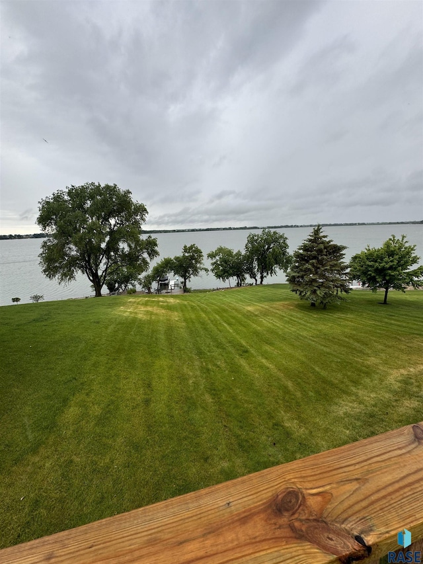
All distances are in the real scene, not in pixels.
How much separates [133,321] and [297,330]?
24.1 feet

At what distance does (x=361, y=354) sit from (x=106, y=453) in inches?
318

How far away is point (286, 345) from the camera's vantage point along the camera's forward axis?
29.0 ft

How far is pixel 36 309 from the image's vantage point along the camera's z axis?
11.0 meters

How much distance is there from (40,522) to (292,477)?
149 inches

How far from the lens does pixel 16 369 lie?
5.60 m

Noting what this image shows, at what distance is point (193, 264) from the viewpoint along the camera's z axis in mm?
41688

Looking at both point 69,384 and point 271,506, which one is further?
point 69,384

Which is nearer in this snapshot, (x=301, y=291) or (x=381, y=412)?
(x=381, y=412)

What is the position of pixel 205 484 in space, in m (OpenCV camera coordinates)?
(-0.08, 2.97, 3.49)

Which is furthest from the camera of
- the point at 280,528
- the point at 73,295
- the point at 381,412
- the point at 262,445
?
the point at 73,295

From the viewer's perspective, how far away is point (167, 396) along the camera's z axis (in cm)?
534

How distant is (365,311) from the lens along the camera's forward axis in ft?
46.8

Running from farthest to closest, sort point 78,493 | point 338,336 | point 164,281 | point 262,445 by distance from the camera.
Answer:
point 164,281, point 338,336, point 262,445, point 78,493

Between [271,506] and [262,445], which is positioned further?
[262,445]

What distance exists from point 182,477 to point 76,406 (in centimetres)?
255

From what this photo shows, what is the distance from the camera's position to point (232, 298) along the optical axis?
2108cm

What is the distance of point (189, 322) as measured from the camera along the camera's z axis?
37.1 feet

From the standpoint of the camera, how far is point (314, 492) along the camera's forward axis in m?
0.91

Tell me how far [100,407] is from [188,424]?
1.82 meters

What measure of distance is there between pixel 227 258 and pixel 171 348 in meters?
32.8

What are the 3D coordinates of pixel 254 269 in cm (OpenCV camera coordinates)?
(728, -211, 4000)

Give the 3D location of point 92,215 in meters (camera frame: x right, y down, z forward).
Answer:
(-10.00, -5.54, 19.92)
